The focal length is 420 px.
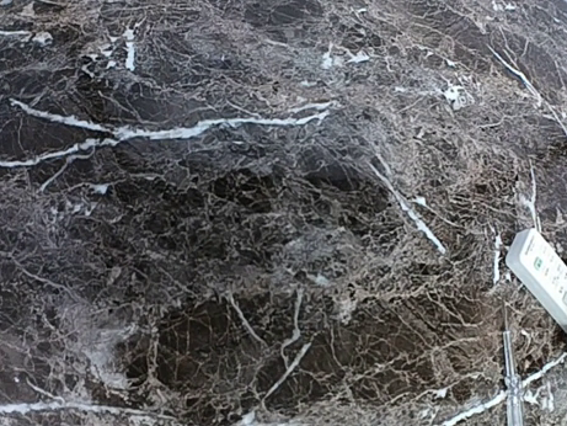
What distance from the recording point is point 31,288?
22.0cm

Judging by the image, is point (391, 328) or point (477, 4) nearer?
point (391, 328)

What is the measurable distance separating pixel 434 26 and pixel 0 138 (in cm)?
37.6

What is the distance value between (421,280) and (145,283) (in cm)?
18.4

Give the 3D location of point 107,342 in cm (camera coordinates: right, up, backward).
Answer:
(-10.3, -7.5, -22.4)

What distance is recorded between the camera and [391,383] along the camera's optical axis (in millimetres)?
259

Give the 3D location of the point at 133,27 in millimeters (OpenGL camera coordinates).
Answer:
(-110, 140, -282)

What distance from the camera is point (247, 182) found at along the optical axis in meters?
0.271

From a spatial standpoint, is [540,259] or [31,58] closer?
[31,58]

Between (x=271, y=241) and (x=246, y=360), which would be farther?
(x=271, y=241)

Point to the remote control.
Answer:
(556,293)

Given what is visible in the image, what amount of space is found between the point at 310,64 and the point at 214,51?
0.073 meters

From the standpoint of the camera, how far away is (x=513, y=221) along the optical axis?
1.052 ft

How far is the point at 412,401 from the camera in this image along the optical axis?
259 mm

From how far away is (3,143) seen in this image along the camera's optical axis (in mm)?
237

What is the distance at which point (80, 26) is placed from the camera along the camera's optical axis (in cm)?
27.3

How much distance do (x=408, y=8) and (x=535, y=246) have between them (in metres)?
0.241

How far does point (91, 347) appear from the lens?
0.221 metres
